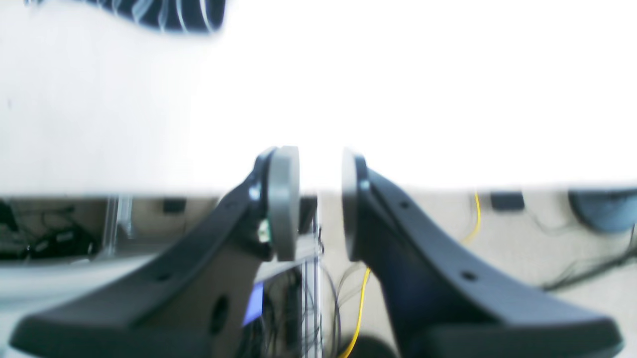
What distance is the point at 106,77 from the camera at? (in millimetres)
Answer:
About 238 millimetres
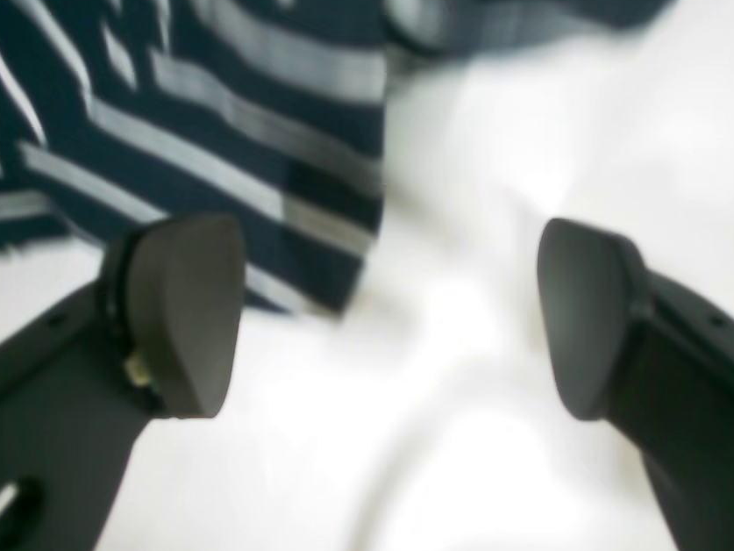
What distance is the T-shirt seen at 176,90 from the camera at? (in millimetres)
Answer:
About 203 millimetres
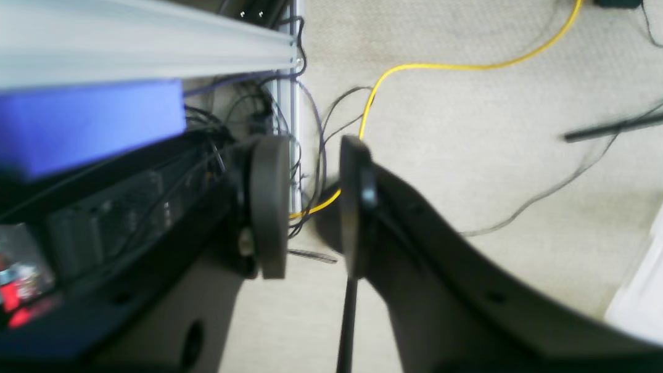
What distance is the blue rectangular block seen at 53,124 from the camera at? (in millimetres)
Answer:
About 167 millimetres
